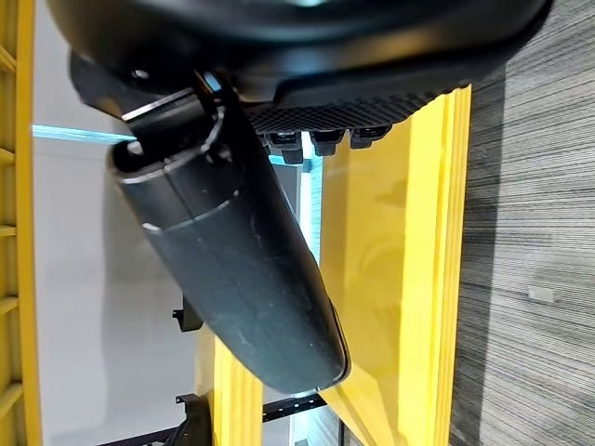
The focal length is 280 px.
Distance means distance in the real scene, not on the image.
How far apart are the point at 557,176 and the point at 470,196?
15.9 cm

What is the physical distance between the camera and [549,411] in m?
0.467

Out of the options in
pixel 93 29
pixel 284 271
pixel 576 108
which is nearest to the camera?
pixel 93 29

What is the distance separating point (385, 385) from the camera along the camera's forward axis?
55.8 centimetres

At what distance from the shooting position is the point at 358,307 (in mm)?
662

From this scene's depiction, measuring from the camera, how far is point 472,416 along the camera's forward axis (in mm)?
587

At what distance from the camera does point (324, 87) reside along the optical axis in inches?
2.37

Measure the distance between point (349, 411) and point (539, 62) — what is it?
818 mm

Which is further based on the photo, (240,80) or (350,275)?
(350,275)

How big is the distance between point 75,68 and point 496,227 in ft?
2.226

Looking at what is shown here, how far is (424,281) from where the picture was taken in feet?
1.605

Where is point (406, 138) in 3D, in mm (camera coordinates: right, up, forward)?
(220, 186, 560)

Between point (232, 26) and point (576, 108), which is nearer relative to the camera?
point (232, 26)

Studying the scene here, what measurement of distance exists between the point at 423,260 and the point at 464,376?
0.323 meters

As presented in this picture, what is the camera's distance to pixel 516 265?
52.7 centimetres

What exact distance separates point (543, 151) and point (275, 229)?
0.628 metres

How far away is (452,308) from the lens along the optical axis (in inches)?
18.28

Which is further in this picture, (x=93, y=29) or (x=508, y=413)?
(x=508, y=413)

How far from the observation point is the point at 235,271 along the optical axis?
0.220 ft

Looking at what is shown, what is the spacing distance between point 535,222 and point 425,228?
200 millimetres

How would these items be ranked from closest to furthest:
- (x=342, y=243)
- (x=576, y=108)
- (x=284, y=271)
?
(x=284, y=271)
(x=576, y=108)
(x=342, y=243)

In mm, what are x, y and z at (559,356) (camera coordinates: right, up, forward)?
(436, -207, 461)

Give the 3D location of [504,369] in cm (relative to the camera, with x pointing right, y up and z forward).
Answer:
(40.0, -26.4, 53.8)
